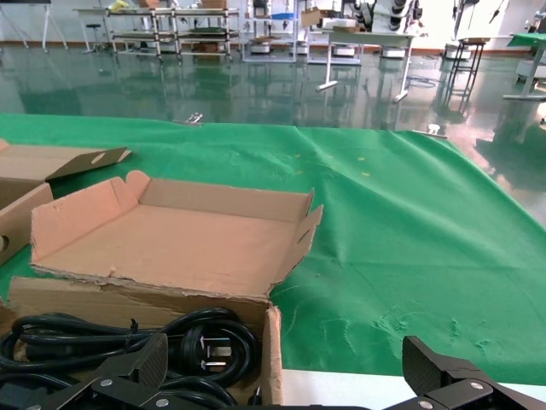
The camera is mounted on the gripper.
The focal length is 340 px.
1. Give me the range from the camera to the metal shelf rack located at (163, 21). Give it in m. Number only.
4.53
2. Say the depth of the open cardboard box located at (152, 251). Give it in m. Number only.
0.34
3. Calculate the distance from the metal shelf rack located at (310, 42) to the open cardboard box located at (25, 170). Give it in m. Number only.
4.27
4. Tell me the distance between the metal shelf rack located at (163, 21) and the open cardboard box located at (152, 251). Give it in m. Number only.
5.12
